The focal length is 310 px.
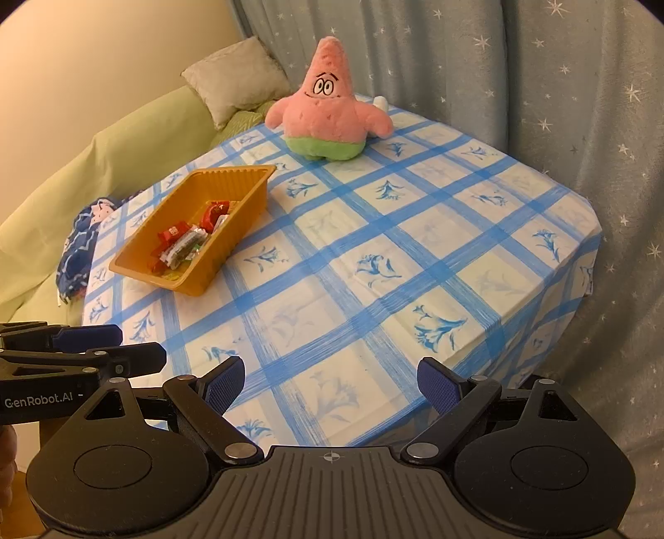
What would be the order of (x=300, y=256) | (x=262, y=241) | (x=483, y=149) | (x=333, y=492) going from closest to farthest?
1. (x=333, y=492)
2. (x=300, y=256)
3. (x=262, y=241)
4. (x=483, y=149)

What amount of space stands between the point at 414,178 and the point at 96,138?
61.65 inches

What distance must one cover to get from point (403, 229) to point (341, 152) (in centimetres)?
22.0

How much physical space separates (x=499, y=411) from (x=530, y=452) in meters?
0.03

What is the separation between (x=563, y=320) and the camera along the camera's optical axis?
44.9cm

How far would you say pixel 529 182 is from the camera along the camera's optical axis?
17.19 inches

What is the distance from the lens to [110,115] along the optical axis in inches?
44.98

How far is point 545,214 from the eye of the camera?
0.38 meters

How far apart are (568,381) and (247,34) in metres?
2.08

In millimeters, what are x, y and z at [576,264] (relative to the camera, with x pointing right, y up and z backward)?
(374, 34, -364)

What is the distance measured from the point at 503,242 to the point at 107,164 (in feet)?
5.40

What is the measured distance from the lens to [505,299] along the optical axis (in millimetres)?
314

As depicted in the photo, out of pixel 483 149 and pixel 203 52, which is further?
pixel 203 52

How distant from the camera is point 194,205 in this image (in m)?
0.56

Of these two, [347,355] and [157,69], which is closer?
[347,355]

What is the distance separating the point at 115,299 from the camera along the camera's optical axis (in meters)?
0.47

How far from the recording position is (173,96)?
1.20 meters

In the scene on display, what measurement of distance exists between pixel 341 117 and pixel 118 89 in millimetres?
1489

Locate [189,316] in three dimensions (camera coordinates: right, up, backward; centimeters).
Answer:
(-19.8, -4.2, -40.3)

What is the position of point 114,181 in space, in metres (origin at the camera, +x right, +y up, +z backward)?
(-1.095, 0.531, -1.224)

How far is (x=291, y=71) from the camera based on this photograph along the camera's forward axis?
117.7cm

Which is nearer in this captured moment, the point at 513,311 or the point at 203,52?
the point at 513,311

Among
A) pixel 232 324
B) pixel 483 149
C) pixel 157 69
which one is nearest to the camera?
pixel 232 324
